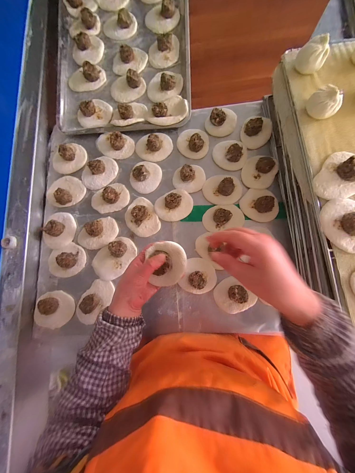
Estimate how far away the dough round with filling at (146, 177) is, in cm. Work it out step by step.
Edge pixels: (146, 161), (146, 194)
Physical size ≈ 8.7 cm
Size in pixels = 194 - 161 = 33 px
Focal length ≈ 170 px
Depth = focal length × physical size / size in pixels = 170 × 8.7 / 33 = 44.8 cm
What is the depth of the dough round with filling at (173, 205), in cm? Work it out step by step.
Edge pixels: (153, 205), (193, 205)
Physical size ≈ 10.1 cm
Size in pixels = 193 - 153 = 40 px
Depth = focal length × physical size / size in pixels = 170 × 10.1 / 40 = 42.9 cm
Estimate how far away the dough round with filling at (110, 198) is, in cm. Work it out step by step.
Edge pixels: (91, 198), (130, 198)
Physical size ≈ 10.2 cm
Size in pixels = 130 - 91 = 39 px
Depth = focal length × physical size / size in pixels = 170 × 10.2 / 39 = 44.5 cm
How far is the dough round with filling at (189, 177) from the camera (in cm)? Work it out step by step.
Edge pixels: (172, 178), (206, 178)
Physical size ≈ 8.8 cm
Size in pixels = 206 - 172 = 34 px
Depth = focal length × physical size / size in pixels = 170 × 8.8 / 34 = 44.0 cm
